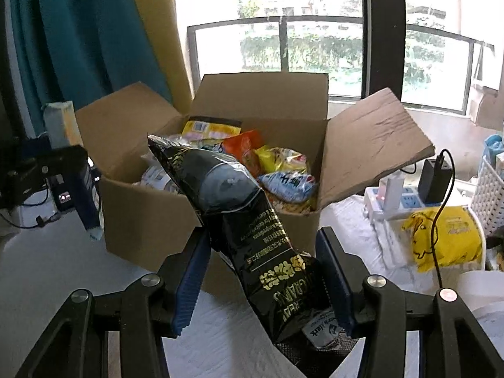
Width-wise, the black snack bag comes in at 0.028 metres.
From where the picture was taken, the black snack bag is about 0.106 metres away.
